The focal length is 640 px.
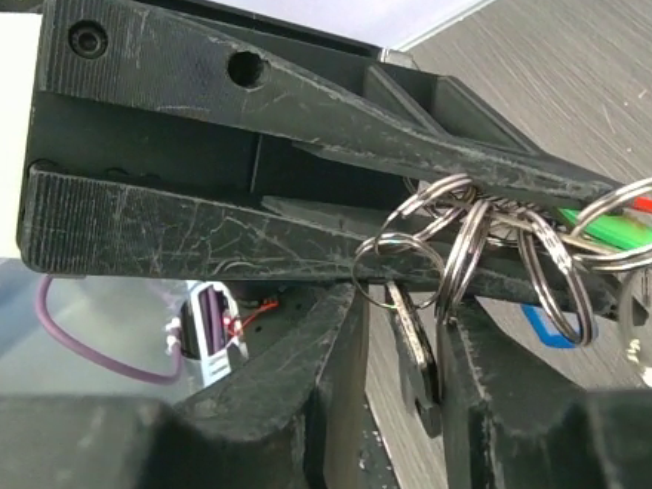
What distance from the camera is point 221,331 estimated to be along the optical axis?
598mm

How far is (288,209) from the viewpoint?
5.50 inches

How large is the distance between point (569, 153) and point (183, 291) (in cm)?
39.2

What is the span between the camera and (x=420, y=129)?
0.126 metres

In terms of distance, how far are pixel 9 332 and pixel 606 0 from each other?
73.1cm

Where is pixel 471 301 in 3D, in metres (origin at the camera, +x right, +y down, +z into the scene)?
(0.028, 0.011, 0.121)

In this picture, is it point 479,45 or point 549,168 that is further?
point 479,45

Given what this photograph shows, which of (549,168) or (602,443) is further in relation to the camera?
(549,168)

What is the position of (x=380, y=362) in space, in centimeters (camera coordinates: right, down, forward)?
(4.4, 9.2, 50.5)

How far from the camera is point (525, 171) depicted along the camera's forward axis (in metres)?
0.118

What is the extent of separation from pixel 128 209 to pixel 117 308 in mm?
576

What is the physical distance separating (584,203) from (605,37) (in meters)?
0.569

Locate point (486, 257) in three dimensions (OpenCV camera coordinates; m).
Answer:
(0.032, 0.002, 0.122)

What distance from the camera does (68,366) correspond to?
66.9 cm

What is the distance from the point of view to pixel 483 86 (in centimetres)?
63.6

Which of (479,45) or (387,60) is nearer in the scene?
(387,60)

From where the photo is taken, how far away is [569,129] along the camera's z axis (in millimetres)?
551

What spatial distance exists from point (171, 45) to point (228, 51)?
0.012 metres

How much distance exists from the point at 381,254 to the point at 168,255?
47 mm

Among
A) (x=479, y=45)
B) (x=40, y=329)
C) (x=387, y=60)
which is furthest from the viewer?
(x=40, y=329)

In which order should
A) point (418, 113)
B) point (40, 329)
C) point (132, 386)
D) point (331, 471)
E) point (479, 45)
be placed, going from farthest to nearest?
point (40, 329), point (479, 45), point (132, 386), point (418, 113), point (331, 471)

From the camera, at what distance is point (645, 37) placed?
57.3 cm

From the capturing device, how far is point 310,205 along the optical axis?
143 millimetres
